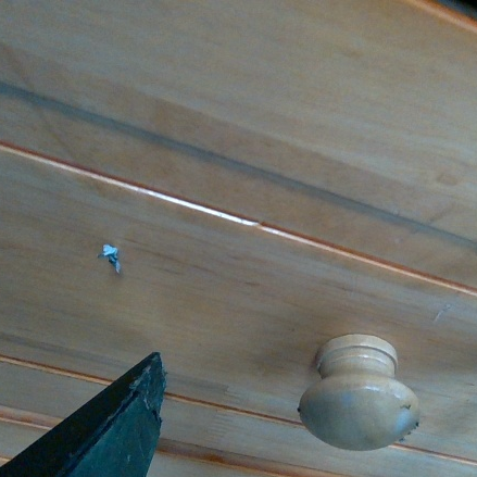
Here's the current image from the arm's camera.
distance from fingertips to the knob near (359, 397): 1.5 cm
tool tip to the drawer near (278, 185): 4.8 cm
